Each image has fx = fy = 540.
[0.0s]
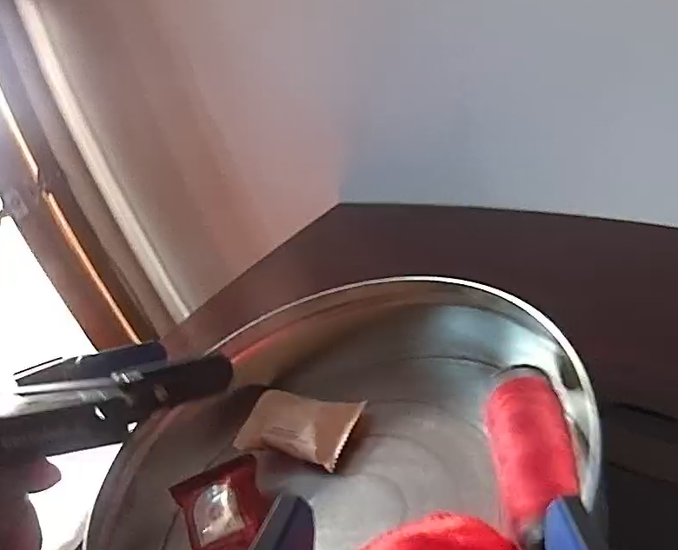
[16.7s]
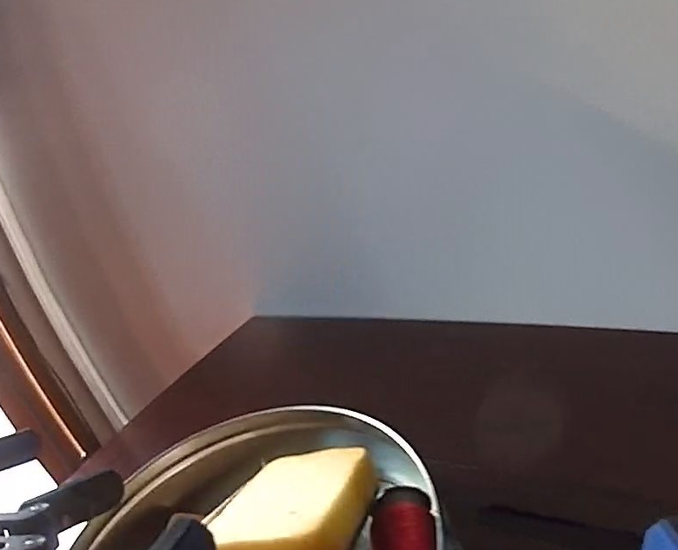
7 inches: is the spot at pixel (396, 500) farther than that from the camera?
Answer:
Yes.
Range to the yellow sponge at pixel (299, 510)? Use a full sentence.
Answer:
From where the picture was taken, the yellow sponge at pixel (299, 510) is about 9.0 inches away.
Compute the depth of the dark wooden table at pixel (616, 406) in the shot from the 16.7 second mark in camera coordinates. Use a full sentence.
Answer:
In camera coordinates, the dark wooden table at pixel (616, 406) in the shot from the 16.7 second mark has a depth of 12.9 inches.
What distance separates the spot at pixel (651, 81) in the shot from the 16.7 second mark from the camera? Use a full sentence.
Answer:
The spot at pixel (651, 81) in the shot from the 16.7 second mark lies at roughly 12.1 inches from the camera.
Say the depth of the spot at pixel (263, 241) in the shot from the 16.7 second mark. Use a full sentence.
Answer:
The spot at pixel (263, 241) in the shot from the 16.7 second mark appears at a camera distance of 25.5 inches.
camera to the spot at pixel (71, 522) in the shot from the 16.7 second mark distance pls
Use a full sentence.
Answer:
The distance from the camera to the spot at pixel (71, 522) in the shot from the 16.7 second mark is 6.1 inches.
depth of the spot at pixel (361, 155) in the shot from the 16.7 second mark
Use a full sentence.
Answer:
As far as I can tell, the spot at pixel (361, 155) in the shot from the 16.7 second mark is 19.6 inches from the camera.
